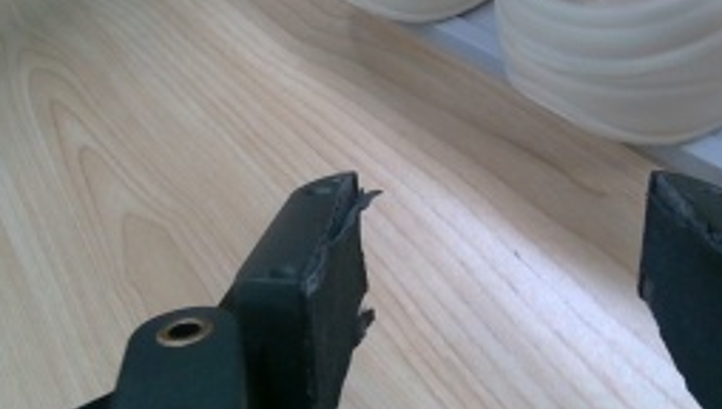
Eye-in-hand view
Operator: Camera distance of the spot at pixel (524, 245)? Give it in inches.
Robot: 7.7 inches.
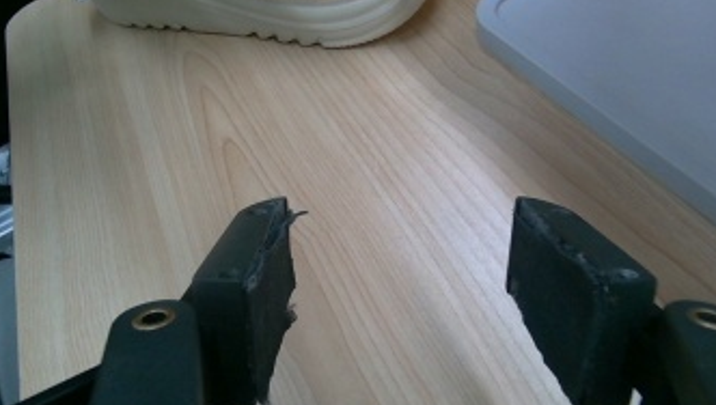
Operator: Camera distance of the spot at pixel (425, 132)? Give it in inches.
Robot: 8.7 inches.
